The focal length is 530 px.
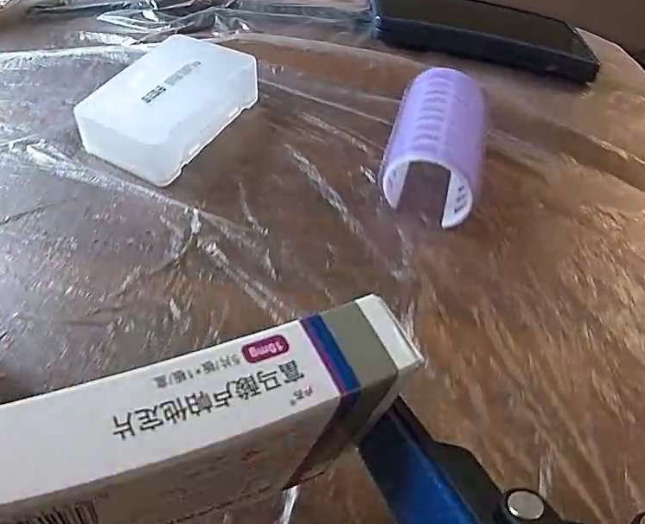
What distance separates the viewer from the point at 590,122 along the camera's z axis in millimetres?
284

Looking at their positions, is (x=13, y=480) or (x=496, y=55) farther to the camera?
(x=496, y=55)

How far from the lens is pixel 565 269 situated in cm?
21.5

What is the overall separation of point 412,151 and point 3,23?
306 mm

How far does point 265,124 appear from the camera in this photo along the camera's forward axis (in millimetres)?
249

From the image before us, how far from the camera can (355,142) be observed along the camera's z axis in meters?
0.248

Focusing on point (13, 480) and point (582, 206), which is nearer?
point (13, 480)

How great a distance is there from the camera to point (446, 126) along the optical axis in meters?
0.210

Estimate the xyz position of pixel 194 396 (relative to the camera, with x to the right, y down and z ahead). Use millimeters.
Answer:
(-19, 21, 78)

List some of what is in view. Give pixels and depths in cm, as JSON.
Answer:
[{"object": "long white medicine carton", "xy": [143, 426], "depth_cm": 7.3}]

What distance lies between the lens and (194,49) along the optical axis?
244 millimetres

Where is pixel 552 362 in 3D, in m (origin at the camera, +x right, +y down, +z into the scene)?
(0.090, 0.037, 0.188)

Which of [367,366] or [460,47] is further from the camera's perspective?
[460,47]

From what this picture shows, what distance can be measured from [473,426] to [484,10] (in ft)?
0.893

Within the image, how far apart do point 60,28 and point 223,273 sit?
0.763 feet

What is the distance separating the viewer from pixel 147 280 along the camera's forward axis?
0.191m

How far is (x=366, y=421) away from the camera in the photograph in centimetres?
10.3

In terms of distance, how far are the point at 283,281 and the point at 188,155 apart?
0.247 feet
